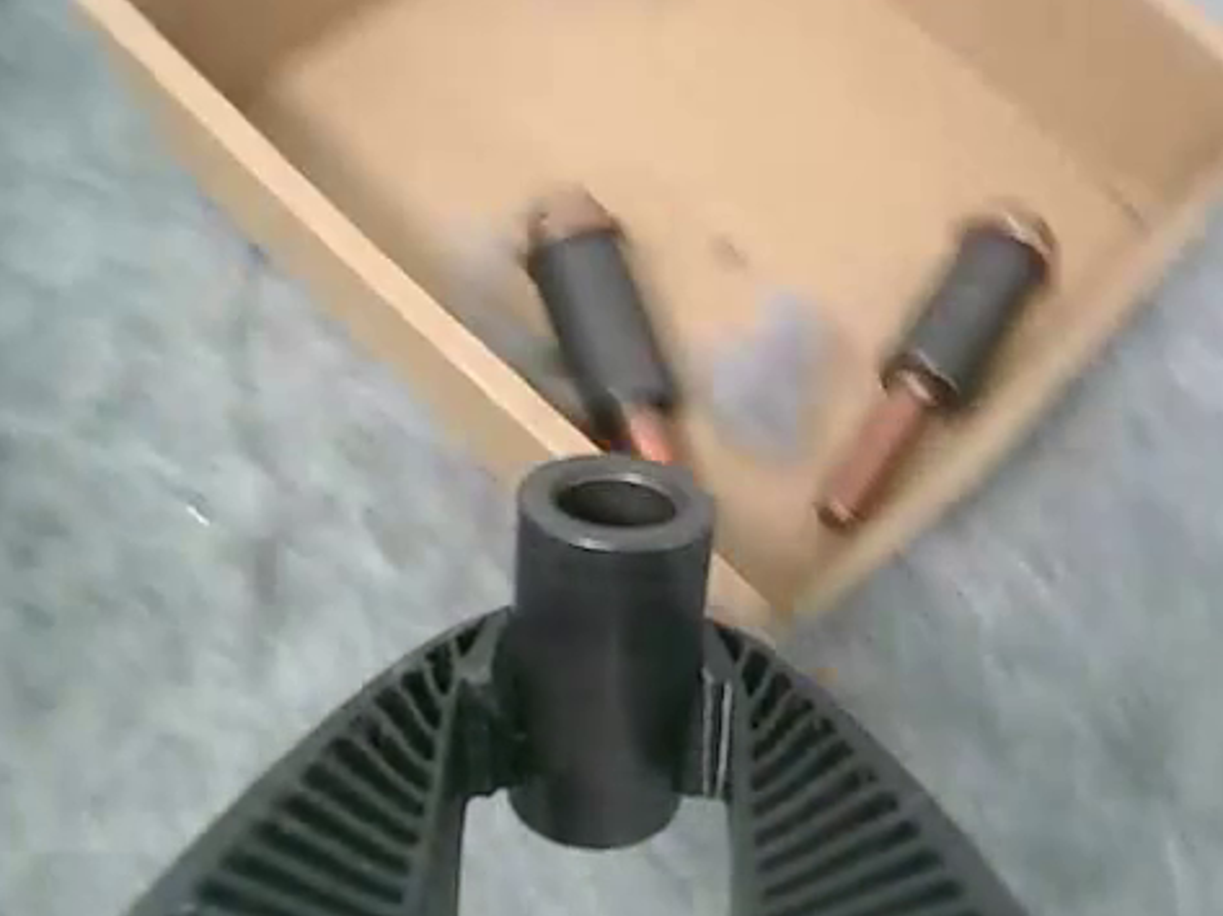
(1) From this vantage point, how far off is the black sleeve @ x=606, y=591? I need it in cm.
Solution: 10.7cm
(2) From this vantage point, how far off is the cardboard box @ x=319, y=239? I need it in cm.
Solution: 19.2cm
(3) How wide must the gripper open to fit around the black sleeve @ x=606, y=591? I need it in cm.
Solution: 2.0cm
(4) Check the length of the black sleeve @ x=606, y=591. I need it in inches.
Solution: 1.6in
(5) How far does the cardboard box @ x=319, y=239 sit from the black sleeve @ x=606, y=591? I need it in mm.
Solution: 109mm
